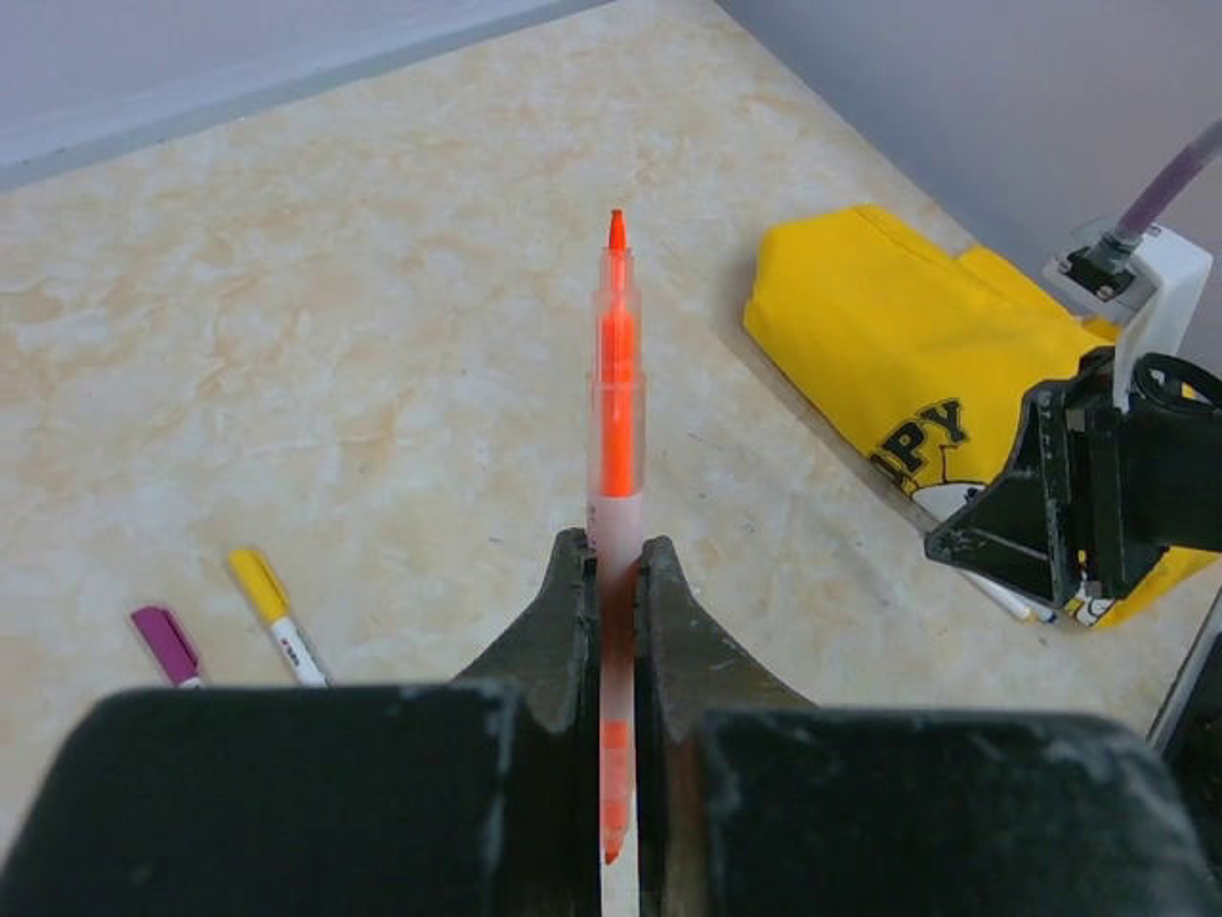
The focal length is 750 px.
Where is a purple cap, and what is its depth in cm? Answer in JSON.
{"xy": [155, 621], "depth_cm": 34.5}
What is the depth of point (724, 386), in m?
0.512
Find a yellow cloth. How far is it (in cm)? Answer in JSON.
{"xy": [919, 344], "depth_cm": 50.7}
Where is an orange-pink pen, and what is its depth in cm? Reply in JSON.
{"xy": [617, 381], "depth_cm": 11.7}
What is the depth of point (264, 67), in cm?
52.8
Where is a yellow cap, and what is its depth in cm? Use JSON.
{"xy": [252, 572], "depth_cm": 36.6}
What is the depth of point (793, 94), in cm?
69.1
